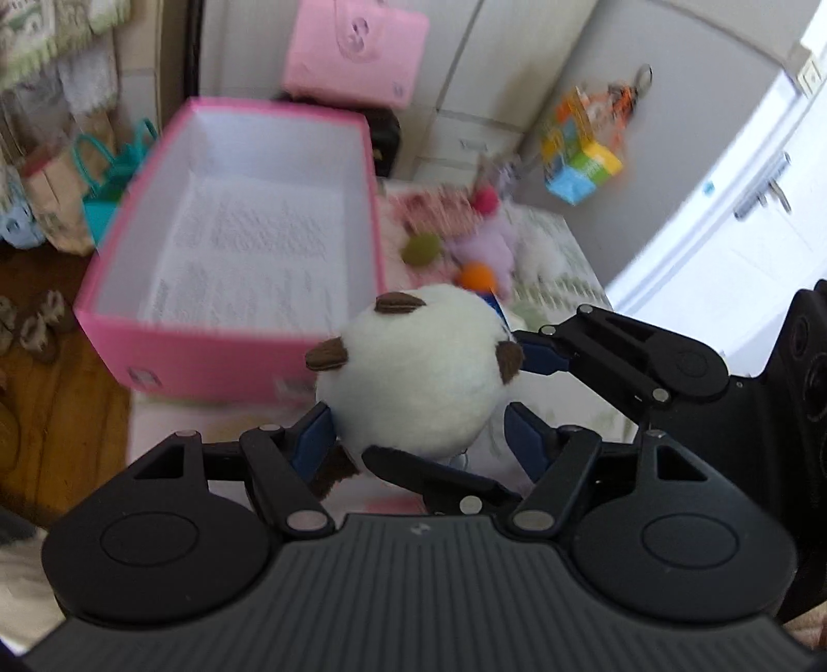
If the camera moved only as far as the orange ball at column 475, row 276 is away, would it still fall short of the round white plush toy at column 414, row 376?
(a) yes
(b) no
(b) no
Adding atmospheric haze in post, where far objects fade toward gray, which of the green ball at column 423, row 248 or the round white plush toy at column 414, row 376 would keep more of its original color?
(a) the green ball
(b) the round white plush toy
(b) the round white plush toy
